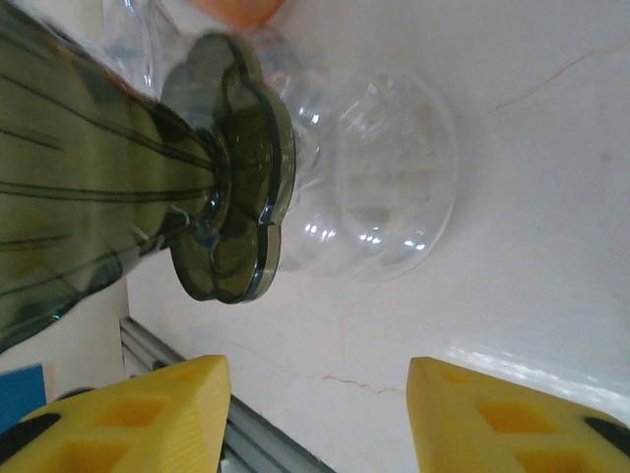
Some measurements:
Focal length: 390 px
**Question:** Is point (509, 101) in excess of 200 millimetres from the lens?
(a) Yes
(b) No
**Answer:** (b) No

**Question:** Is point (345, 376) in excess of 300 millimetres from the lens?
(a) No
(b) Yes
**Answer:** (a) No

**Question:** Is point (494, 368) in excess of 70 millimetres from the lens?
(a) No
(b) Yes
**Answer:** (b) Yes

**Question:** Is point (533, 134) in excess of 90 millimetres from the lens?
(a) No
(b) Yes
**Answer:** (b) Yes

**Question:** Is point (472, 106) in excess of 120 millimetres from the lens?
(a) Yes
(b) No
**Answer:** (a) Yes

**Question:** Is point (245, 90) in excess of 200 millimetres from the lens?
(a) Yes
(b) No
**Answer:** (b) No

